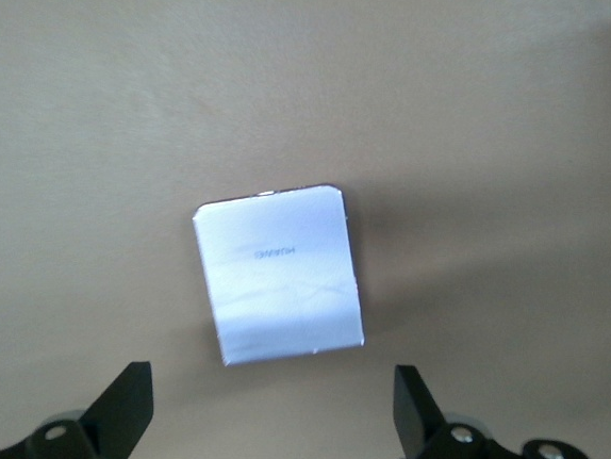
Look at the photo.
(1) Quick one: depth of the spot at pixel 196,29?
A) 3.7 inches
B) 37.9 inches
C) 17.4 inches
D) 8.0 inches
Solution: D)
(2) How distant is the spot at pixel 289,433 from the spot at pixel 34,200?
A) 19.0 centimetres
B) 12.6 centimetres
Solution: A)
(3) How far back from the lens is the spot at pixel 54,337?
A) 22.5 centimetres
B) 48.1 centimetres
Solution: A)
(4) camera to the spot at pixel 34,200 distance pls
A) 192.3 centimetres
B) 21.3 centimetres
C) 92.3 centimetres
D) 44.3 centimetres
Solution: B)
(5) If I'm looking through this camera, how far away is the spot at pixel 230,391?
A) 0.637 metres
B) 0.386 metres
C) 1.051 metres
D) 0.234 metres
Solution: D)
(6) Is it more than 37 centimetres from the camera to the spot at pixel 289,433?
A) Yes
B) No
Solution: B)
